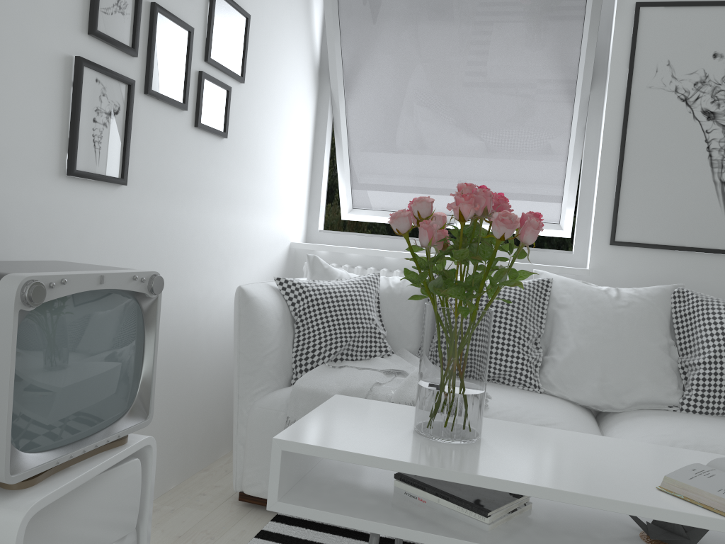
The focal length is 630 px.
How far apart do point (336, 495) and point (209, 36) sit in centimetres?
162

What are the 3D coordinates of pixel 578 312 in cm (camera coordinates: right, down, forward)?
(83, 16, 242)

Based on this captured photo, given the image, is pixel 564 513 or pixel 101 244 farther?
pixel 101 244

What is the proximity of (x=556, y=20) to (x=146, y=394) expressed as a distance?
246 cm

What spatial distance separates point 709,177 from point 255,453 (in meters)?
2.20

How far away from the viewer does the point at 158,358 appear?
2.12 meters

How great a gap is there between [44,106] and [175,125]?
0.58m

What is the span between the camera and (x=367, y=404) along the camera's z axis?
5.61 feet

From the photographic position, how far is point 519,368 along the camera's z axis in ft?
7.71

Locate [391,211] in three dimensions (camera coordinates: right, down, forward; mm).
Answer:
(170, -349, 3622)

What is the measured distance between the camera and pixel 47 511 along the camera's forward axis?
1157mm

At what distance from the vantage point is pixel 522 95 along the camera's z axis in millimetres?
3084

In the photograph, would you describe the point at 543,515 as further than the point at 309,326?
No

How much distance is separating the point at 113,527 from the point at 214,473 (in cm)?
116

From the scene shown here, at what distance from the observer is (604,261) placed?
2833mm

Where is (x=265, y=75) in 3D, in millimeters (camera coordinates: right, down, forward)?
(-417, -841, 2689)

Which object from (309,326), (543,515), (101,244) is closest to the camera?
(543,515)

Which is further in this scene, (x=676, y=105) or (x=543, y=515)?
(x=676, y=105)

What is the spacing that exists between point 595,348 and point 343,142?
5.87 ft

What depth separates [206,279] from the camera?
2.38 m

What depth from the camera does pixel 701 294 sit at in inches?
96.5

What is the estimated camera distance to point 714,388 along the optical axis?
217 centimetres

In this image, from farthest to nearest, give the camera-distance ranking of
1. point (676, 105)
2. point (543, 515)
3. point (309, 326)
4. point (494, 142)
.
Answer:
point (494, 142) → point (676, 105) → point (309, 326) → point (543, 515)
